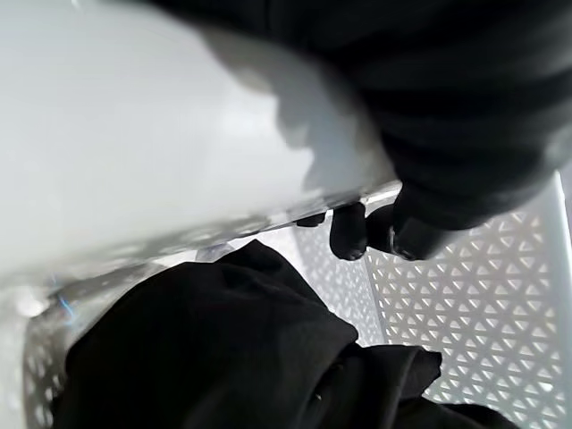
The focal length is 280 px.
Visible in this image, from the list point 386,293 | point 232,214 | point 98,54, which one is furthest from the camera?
point 386,293

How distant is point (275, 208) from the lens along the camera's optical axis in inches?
2.58

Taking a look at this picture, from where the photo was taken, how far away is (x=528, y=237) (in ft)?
0.605

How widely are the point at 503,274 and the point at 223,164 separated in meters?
0.235

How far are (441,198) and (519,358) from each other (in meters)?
0.236

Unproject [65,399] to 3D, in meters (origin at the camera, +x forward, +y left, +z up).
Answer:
(0.114, 0.093, -0.070)

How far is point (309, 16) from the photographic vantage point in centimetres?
4.2

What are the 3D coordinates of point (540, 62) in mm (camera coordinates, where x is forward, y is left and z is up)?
(41, -37, 25)

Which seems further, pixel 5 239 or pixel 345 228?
pixel 345 228

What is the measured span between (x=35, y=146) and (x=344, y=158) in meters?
0.052

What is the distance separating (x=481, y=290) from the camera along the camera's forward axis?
22.2cm

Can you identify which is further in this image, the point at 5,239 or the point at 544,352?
the point at 544,352

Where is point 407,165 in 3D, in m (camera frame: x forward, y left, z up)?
(0.067, -0.028, 0.016)

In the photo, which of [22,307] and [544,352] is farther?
[544,352]

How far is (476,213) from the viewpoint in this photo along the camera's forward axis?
0.066 m

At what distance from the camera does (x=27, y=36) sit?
0.032 metres

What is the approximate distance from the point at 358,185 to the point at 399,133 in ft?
0.050

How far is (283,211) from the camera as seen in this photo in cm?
7.0

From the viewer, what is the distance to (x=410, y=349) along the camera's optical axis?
0.313ft

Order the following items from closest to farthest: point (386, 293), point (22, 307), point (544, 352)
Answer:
point (22, 307)
point (544, 352)
point (386, 293)

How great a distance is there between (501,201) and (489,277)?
189 mm

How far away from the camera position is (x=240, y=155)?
0.165 feet
